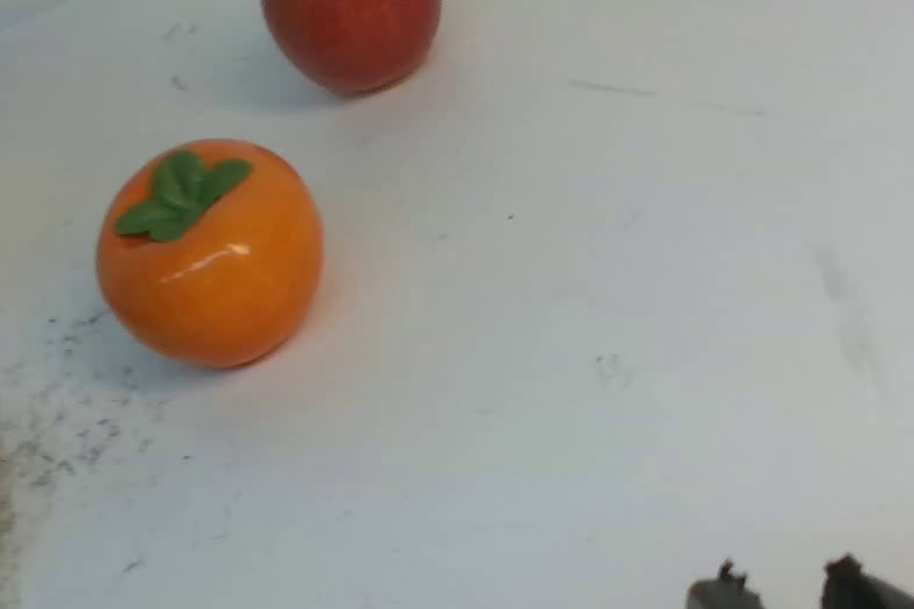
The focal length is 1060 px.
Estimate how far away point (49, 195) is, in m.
0.565
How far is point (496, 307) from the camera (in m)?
0.365
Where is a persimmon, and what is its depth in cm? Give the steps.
Position in the image: (211, 231)
Endpoints: (175, 359), (247, 143)
Span in the image = √((247 - 175)² + (359 - 143)²) = 228 px
Real span ≈ 8.2 cm
Depth = focal length · real span / span in the image = 1060 · 8.2 / 228 = 38.1 cm
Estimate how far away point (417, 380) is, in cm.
35.5
